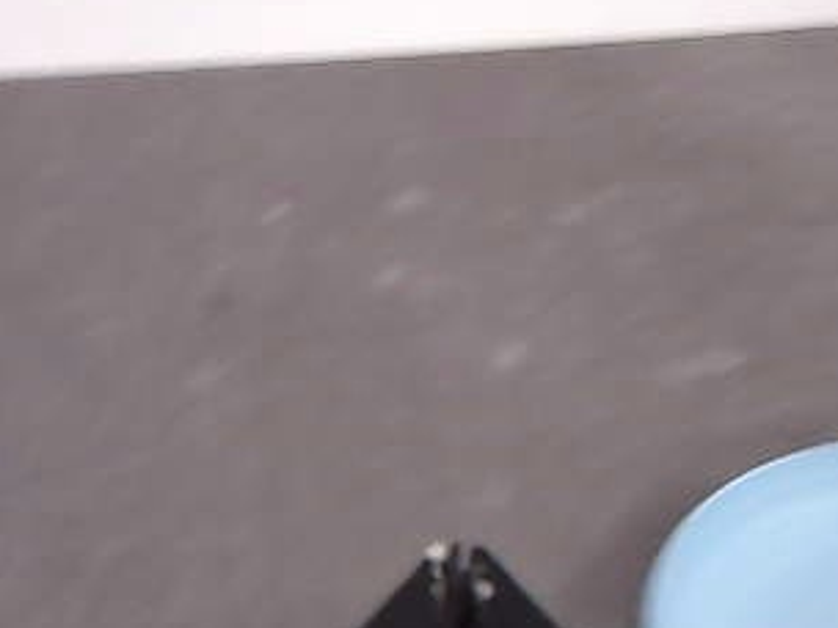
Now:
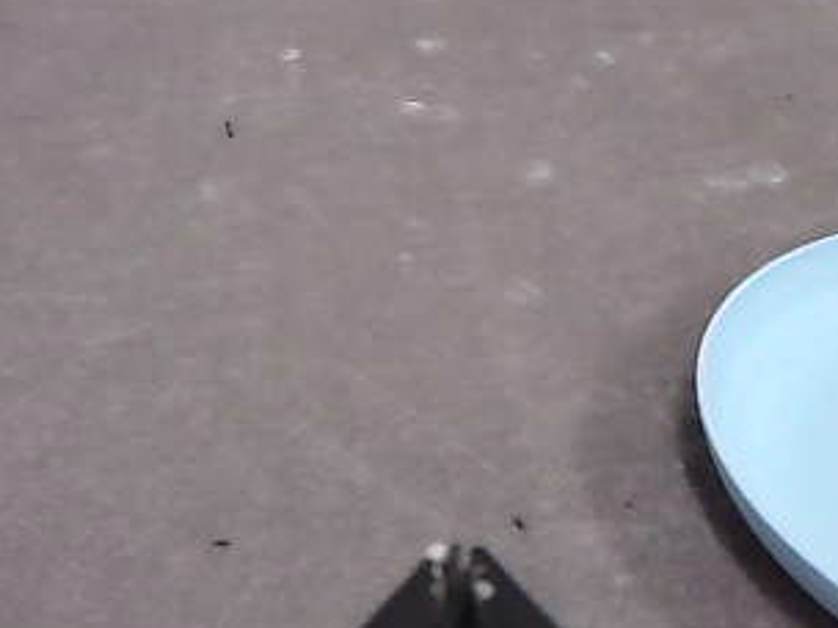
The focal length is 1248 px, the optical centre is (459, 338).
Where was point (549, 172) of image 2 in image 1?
[520, 355]
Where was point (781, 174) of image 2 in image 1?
[733, 360]
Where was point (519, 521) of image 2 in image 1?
out of view
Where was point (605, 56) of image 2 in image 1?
[573, 217]
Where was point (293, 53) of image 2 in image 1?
[281, 211]
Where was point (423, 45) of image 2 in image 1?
[403, 201]
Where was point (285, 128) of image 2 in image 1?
[273, 302]
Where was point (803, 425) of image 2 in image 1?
out of view
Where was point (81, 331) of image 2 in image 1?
[87, 542]
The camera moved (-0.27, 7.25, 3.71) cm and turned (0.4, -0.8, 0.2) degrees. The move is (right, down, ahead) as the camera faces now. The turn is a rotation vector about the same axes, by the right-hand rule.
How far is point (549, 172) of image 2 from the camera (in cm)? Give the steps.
Same point in image 1: (520, 355)
Lens distortion: small
With the camera's turn undone = (520, 355) rotated by (-0.4, 0.8, -0.2) degrees = (538, 363)
Shift in y = 363 - 172 = 191 px
Pixels from centre = 363 - 338 = 25 px
Depth = (focal length * move down - pixels from centre * move ahead) / shift = (1248 * 7.25 - 25 * 3.71) / 191 = (9048 - 92.75) / 191 = 8955.25 / 191 = 46.9 cm
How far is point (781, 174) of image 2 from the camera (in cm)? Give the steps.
Same point in image 1: (733, 360)
Lens distortion: small
With the camera's turn undone = (733, 360) rotated by (-0.4, 0.8, -0.2) degrees = (751, 368)
Shift in y = 368 - 174 = 194 px
Pixels from centre = 368 - 338 = 30 px
Depth = (focal length * move down - pixels from centre * move ahead) / shift = (1248 * 7.25 - 30 * 3.71) / 194 = (9048 - 111.3) / 194 = 8936.7 / 194 = 46.1 cm
